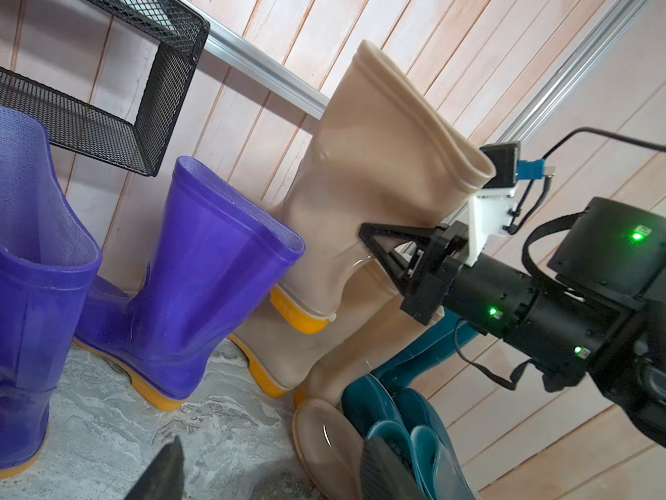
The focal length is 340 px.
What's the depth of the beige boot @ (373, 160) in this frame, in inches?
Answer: That's 12.1 inches.
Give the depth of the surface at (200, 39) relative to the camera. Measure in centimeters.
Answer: 24.9 centimeters or so.
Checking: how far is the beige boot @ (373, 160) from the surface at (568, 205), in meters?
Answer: Around 0.617 meters.
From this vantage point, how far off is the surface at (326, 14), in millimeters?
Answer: About 462 millimeters.
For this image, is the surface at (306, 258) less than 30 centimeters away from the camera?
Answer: No.
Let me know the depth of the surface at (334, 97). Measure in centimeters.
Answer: Close to 31.3 centimeters.
